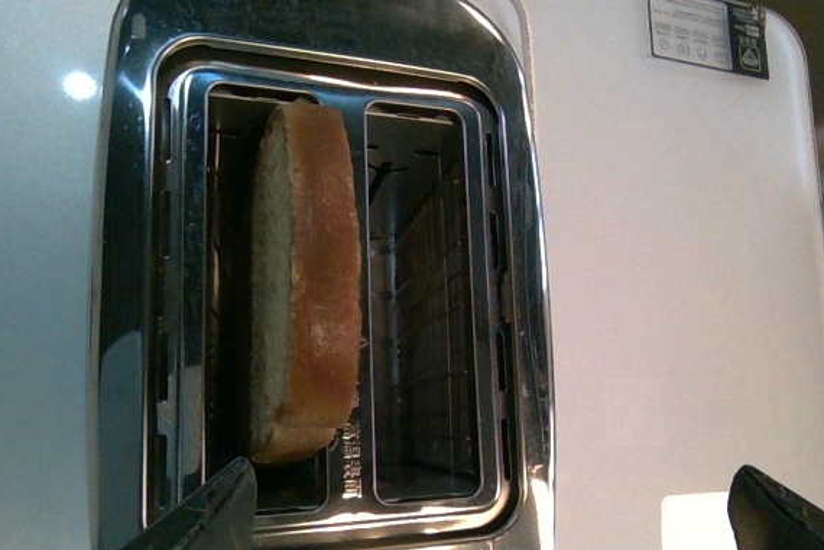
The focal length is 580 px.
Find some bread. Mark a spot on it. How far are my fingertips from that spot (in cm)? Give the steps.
Where the fingertips would meet: at (488, 482), depth ≈ 10.0 cm
Bread: at (304, 209), depth ≈ 14.8 cm
Forward = object depth − fingertip depth = 14.8 − 10.0 = 4.8 cm
Right of the fingertips ≈ -4.4 cm
Down from the fingertips ≈ -6.0 cm
Total distance = √(forward² + right² + down²) = √(4.8² + (-4.4)² + (-6.0)²) = 8.9 cm
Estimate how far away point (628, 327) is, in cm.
47.0
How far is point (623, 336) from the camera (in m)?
0.47
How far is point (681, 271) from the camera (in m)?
0.49
